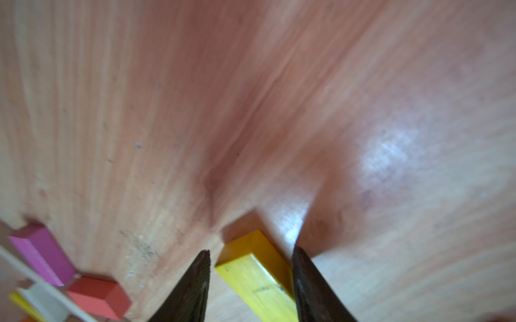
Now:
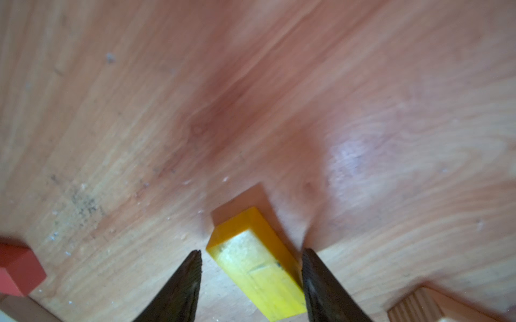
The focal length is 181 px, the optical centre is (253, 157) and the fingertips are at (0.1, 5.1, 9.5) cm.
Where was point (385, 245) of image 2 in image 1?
[428, 278]
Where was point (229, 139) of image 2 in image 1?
[237, 191]
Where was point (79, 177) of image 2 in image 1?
[137, 230]
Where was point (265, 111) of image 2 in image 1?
[262, 163]
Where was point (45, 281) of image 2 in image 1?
[132, 306]
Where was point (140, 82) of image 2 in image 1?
[161, 158]
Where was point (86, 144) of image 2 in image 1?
[137, 207]
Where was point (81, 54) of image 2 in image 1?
[119, 146]
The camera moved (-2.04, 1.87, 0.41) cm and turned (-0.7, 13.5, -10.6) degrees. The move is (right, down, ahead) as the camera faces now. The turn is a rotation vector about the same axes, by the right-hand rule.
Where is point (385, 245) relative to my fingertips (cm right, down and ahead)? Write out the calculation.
Same point in image 1: (428, 278)
Lens distortion: small
Without the rotation = (428, 278) rotated by (0.7, -13.5, 10.6) degrees = (340, 278)
Shift in x = 340 - 385 = -45 px
Pixels from centre = 340 - 253 = 87 px
Depth = (focal length * move right - pixels from centre * move ahead) / shift = (181 * (-2.04) - 87 * 0.41) / (-45) = (-369.24 - 35.67) / (-45) = -404.91 / (-45) = 9.0 cm
Right of the camera ≈ 6.6 cm
Down from the camera ≈ 4.1 cm
From the fingertips = (right, down, depth) - fingertips = (6.6, 4.1, 9.0) - (0.1, 5.1, 9.5) = (6.5, -1.0, -0.5) cm
Between the fingers? no
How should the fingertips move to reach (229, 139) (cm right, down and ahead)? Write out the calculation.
Same point in image 1: (237, 191)
Lens distortion: small, but non-square pixels can throw off triangulation
Estimated depth ≈ 8.2 cm
Right of the camera = (x - centre x) * depth / focal length = (229 - 253) * 8.2 / 181 = -1.1 cm
Down from the camera = (y - centre y) * depth / focal length = (139 - 157) * 8.2 / 181 = -0.8 cm
From the fingertips = (right, down, depth) - fingertips = (-1.1, -0.8, 8.2) - (0.1, 5.1, 9.5) = (-1.2, -5.9, -1.3) cm
Between the fingers? no
